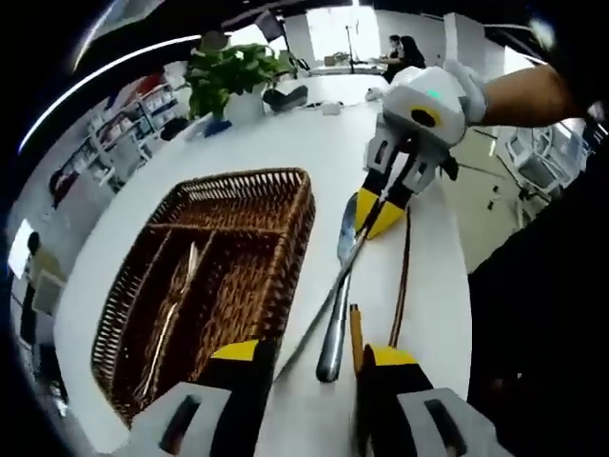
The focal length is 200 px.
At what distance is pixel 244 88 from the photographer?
0.439 m

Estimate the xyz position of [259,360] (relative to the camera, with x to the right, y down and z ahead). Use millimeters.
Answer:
(-27, 55, 84)

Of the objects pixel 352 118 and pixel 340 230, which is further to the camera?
pixel 352 118

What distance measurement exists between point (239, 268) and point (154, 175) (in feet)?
2.044

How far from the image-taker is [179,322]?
145 millimetres

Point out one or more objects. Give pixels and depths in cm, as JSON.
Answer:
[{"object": "wicker basket", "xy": [214, 276], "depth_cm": 19.5}, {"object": "white table", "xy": [238, 143], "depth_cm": 45.4}, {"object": "knife", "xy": [340, 296], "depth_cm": 18.2}]

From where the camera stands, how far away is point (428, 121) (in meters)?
0.124

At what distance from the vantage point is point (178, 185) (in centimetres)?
27.4

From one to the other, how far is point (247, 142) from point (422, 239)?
45.6 centimetres

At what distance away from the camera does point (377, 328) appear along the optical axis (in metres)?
0.160

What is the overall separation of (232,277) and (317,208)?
13.5 centimetres

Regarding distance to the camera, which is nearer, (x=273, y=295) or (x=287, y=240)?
(x=273, y=295)

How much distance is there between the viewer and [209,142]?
52.9cm

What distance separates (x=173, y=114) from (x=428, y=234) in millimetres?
5099

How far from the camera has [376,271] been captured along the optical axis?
0.192m

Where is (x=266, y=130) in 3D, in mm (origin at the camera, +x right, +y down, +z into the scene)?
(-133, -314, 468)

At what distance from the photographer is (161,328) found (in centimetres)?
17.5

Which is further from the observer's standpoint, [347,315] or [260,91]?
[260,91]
